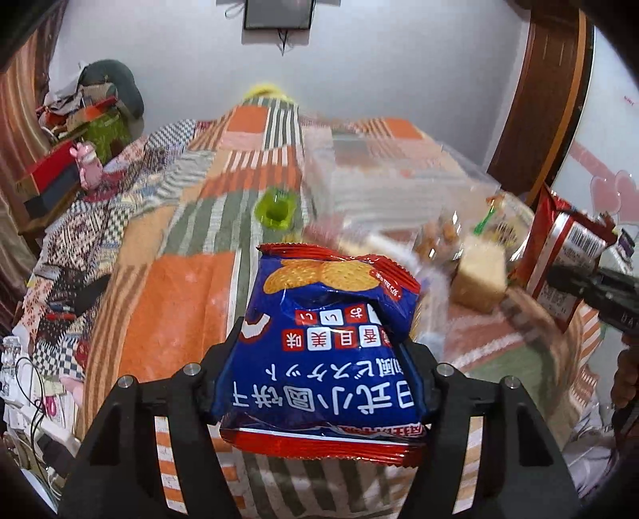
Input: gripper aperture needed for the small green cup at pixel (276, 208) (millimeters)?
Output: 52 millimeters
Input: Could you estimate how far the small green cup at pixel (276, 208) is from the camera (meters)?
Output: 0.29 meters
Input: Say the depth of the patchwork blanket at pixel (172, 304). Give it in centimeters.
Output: 21 centimeters
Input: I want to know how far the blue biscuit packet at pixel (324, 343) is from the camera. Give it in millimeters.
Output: 76 millimeters
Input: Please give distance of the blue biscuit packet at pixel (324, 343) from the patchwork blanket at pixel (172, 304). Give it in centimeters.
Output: 20 centimeters
